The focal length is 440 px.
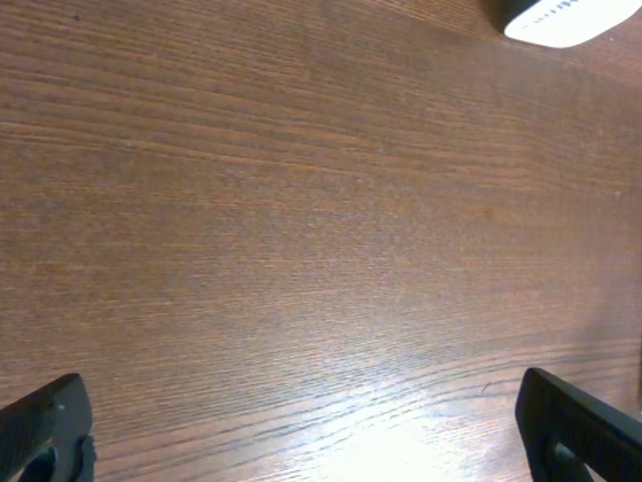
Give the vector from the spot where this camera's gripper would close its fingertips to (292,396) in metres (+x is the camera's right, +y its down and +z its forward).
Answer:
(-0.013, 0.058, 0.161)

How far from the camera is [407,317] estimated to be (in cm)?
29.4

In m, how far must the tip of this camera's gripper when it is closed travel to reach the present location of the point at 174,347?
0.149

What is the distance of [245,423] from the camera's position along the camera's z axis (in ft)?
0.796

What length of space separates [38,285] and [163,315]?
2.31 inches

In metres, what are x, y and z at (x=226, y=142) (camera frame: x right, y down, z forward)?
(-0.051, -0.053, 0.235)

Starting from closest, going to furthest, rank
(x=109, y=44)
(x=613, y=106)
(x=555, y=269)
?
(x=109, y=44)
(x=555, y=269)
(x=613, y=106)

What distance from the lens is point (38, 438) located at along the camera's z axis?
0.075 m

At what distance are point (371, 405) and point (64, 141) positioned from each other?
0.232 m

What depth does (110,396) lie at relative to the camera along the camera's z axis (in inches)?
8.25

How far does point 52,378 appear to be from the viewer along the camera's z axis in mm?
198

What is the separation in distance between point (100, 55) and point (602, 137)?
1.332 ft

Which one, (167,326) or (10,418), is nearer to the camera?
(10,418)

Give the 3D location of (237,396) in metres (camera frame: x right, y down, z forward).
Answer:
(-0.047, 0.087, 0.240)

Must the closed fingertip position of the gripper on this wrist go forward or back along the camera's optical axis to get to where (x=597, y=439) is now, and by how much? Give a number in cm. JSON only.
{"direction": "back", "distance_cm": 2.3}

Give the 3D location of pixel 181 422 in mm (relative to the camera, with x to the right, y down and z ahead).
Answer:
(-74, 96, 226)

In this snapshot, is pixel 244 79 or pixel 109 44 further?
pixel 244 79

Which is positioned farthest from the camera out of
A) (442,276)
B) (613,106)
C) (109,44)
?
(613,106)

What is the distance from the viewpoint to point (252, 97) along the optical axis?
0.241 metres

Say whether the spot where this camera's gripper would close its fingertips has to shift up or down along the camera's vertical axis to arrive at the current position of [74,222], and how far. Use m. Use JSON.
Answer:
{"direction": "up", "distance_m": 0.042}

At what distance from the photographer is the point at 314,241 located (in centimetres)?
26.1

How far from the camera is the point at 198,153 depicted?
228 mm

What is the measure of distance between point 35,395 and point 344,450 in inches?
9.14

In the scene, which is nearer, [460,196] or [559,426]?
[559,426]

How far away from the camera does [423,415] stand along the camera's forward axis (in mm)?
303

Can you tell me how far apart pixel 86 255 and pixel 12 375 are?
0.062 m

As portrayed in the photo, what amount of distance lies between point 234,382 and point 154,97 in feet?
0.515
